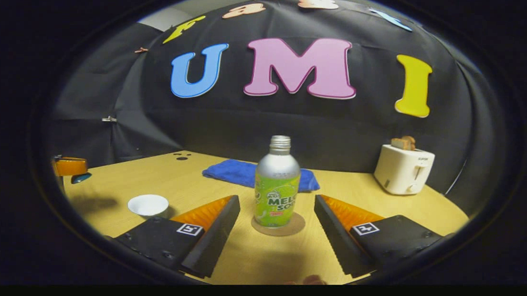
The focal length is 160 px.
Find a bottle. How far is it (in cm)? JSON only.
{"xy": [279, 171], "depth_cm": 20.1}
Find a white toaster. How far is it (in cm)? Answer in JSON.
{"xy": [404, 166], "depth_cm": 30.9}
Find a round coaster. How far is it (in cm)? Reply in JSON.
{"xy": [296, 225], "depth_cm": 23.9}
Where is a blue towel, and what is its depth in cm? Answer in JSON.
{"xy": [232, 170], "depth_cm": 45.8}
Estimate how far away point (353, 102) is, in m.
0.457
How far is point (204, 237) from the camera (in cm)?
7.3
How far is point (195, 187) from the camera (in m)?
0.359
